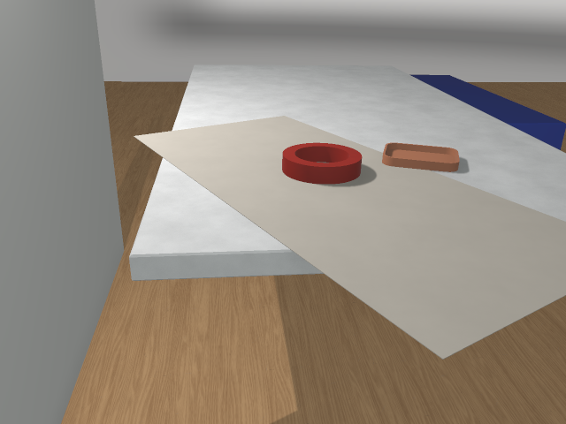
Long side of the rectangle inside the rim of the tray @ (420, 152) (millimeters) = 102 millimetres
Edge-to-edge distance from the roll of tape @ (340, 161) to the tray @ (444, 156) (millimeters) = 45 millimetres
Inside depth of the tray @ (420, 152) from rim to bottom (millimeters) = 10 millimetres
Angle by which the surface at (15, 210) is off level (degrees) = 90°
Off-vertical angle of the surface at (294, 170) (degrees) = 0°
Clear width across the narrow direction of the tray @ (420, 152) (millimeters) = 75 millimetres
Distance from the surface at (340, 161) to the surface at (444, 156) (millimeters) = 167 millimetres
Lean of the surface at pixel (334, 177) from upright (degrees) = 0°
